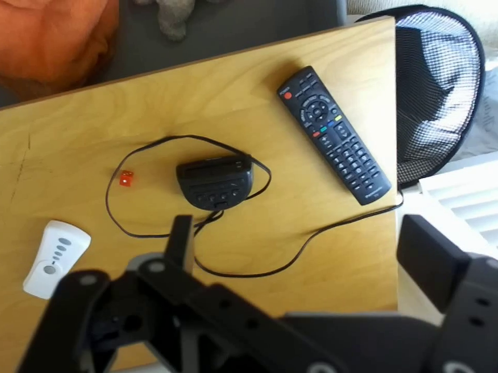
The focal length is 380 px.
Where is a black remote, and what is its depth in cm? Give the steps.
Pixel: (305, 96)
Opposite edges: (318, 149), (351, 126)
Size in pixels = √((351 - 318)² + (149 - 126)²) = 40 px
Real size ≈ 5.1 cm
Depth = focal length · real size / size in pixels = 380 · 5.1 / 40 = 48.4 cm
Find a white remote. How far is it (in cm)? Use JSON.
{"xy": [65, 240], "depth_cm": 54.3}
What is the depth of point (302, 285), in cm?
64.9
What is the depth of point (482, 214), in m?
0.855
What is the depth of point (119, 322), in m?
0.112
